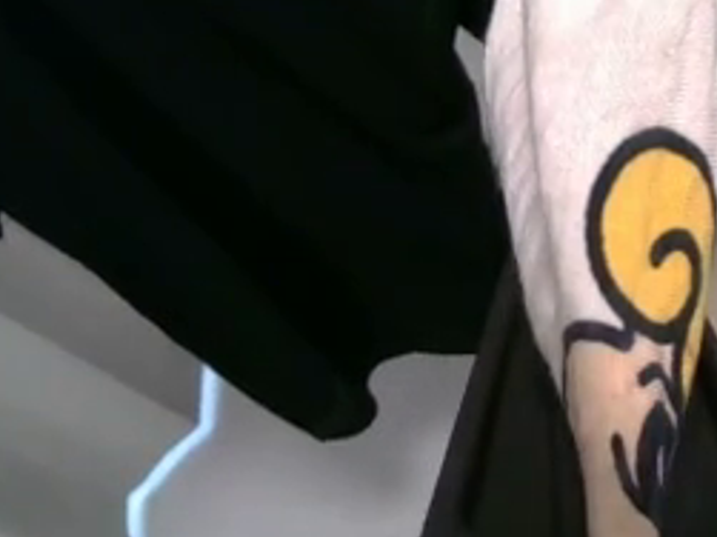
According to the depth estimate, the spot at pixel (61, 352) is 1301 mm from the camera.
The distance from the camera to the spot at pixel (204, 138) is 706 mm.
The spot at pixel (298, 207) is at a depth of 760 mm.
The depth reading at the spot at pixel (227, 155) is 718 mm.
